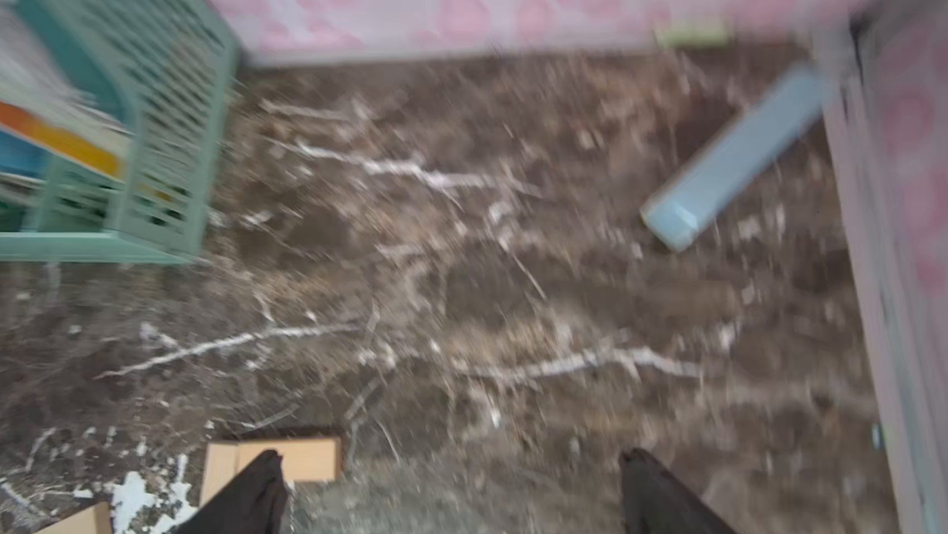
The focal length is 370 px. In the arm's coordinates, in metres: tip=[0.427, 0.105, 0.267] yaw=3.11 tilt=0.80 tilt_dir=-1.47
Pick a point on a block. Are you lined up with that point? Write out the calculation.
Block: at (82, 530)
Where the gripper would land, going straight down: (489, 420)
Error right in the image ≈ -0.363 m
Error up in the image ≈ -0.092 m
Image right, in the arm's axes = (cos(yaw), sin(yaw)) = (cos(3.11), sin(3.11)) = (-1.000, 0.032)
Image up, in the arm's axes = (-sin(yaw), cos(yaw)) = (-0.032, -1.000)
Move = error right * image right + error up * image up = -0.363 * (-1.000, 0.032) + (-0.092) * (-0.032, -1.000) = (0.366, 0.080) m
Goal = tip + move = (0.427, 0.105) + (0.366, 0.080) = (0.793, 0.185) m
Length of the move = sqrt(0.366^2 + 0.080^2) = 0.375 m
Lined up (within 0.02 m)? 0.375 >= 0.02, so no
